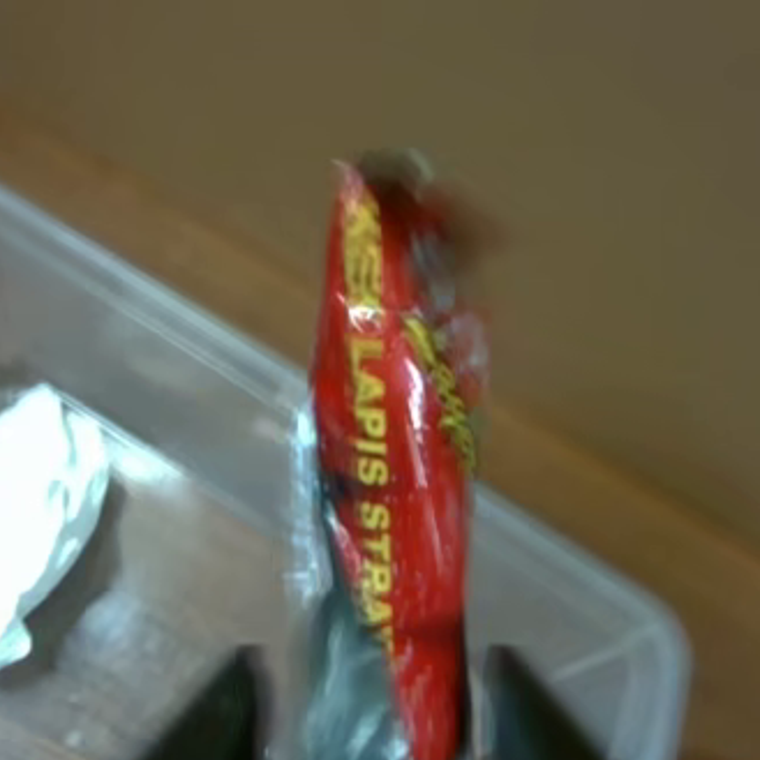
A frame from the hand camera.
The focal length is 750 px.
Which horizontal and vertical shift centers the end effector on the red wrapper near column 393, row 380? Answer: 0.002 metres right and 0.040 metres up.
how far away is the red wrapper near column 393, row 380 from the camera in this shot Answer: Around 0.083 metres.
